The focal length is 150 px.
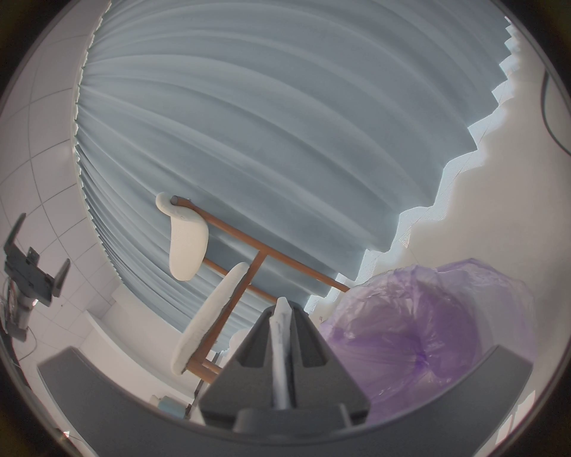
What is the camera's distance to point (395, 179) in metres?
0.372

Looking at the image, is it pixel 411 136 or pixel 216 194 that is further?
pixel 216 194

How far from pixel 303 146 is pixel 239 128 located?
0.681 ft

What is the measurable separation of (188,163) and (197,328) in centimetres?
56.4

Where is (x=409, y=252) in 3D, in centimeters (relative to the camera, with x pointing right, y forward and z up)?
(39.9, 41.1, -7.5)

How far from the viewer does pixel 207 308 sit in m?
0.325

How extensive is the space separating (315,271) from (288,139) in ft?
1.495

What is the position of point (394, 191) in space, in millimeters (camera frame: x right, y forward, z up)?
(327, 394, 111)

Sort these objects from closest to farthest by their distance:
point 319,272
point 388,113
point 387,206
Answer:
point 388,113 < point 387,206 < point 319,272

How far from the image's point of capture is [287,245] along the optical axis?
55.9 cm

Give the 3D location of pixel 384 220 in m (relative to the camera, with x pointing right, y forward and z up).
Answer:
(0.339, 0.469, 0.027)

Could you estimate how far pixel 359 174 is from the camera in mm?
418

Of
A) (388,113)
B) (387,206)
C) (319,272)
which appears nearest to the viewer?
(388,113)

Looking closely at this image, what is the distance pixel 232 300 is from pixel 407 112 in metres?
0.708

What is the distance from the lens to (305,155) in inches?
17.57

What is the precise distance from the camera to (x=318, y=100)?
0.329 m

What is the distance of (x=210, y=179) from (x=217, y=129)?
0.186m

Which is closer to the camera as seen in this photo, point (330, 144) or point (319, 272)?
point (330, 144)

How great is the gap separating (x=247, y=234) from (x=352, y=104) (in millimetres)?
528

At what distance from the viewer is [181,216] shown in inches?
17.42

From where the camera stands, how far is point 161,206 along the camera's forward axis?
0.403 meters

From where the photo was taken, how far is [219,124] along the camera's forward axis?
41.5 cm

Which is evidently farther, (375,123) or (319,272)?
(319,272)
